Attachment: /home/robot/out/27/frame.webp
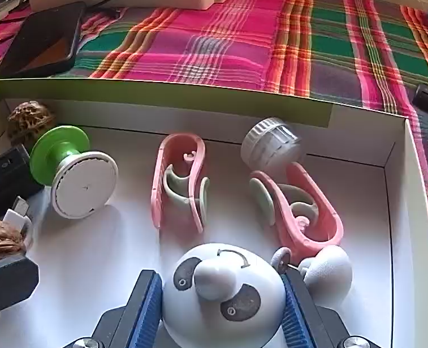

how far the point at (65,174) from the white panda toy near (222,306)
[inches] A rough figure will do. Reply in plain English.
About 3 in.
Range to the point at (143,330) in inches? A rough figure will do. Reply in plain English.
3 in from the camera.
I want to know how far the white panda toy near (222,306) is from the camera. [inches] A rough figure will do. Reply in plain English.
Around 4 in.
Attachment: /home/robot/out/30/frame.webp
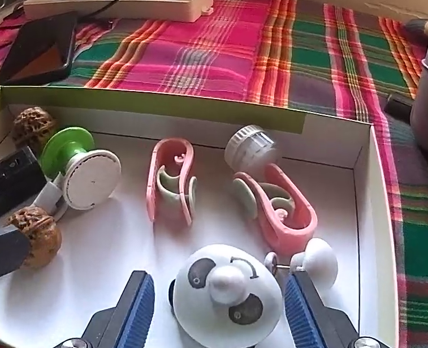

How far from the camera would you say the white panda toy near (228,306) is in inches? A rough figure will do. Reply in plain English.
Approximately 5 in.
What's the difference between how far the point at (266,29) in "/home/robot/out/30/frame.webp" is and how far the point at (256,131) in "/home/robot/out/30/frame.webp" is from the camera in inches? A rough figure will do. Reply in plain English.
Estimated 7 in.
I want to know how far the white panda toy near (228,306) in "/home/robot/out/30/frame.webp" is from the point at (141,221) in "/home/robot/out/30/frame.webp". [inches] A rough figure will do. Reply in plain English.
About 3 in, straight-line.
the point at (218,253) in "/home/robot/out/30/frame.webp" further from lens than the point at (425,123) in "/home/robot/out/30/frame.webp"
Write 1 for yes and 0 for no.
0
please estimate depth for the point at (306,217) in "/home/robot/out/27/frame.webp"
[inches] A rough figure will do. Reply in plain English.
I'd say 5 in.
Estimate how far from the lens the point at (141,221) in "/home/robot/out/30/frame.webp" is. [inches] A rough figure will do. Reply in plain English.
Depth: 7 in.
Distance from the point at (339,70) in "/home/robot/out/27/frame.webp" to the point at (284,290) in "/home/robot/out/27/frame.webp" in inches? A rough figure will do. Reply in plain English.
Roughly 8 in in a straight line.
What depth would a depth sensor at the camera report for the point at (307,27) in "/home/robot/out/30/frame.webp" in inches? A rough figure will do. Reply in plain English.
14 in or so.
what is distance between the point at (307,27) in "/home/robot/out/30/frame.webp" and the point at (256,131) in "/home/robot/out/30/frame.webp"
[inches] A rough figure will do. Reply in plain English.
It's about 9 in.
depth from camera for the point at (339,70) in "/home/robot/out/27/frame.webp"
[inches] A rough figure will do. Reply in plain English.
About 9 in.
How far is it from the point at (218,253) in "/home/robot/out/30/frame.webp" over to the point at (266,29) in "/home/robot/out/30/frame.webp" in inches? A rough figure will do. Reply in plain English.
About 11 in apart.
